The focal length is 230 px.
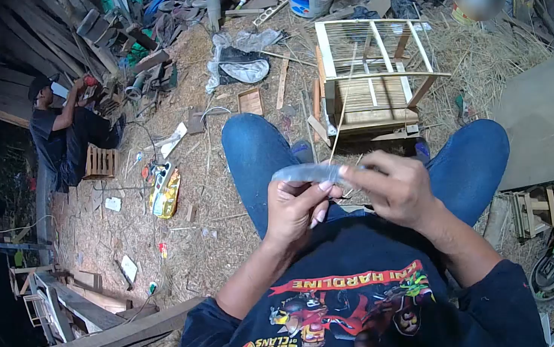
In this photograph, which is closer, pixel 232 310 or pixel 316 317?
pixel 316 317

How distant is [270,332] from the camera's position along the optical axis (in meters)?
0.23

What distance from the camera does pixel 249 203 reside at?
53.9 cm

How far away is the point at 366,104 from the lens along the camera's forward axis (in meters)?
0.71

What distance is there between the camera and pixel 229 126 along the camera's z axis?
0.55 metres

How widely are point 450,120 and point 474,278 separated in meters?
0.85

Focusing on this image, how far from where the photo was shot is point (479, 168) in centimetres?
34.9

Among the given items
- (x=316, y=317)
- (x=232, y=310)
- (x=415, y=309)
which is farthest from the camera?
(x=232, y=310)

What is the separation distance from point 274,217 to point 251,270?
0.337 ft

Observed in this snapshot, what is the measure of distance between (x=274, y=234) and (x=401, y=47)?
2.554ft

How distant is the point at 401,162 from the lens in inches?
9.95

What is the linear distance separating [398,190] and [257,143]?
34.6 centimetres

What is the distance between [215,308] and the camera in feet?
1.14

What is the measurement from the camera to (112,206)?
139.3 cm

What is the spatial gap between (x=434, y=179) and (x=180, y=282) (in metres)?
1.22

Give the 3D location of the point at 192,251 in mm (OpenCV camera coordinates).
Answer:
(-443, 387, 1088)

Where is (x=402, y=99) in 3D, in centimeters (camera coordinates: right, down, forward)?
(42.1, -26.1, 68.7)

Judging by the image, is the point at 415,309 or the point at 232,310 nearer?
the point at 415,309

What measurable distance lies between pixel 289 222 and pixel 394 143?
0.73m

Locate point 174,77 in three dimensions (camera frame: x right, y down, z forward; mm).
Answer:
(-631, -567, 1211)

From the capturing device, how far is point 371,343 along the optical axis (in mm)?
175

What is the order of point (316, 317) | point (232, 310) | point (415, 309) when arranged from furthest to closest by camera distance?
point (232, 310)
point (316, 317)
point (415, 309)
